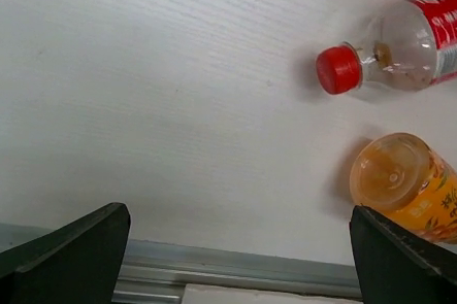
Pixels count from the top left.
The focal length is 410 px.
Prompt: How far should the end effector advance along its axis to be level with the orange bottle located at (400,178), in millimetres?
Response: The orange bottle located at (400,178): 89 millimetres.

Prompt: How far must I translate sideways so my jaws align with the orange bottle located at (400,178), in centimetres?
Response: 10.6 centimetres to the right, more or less.

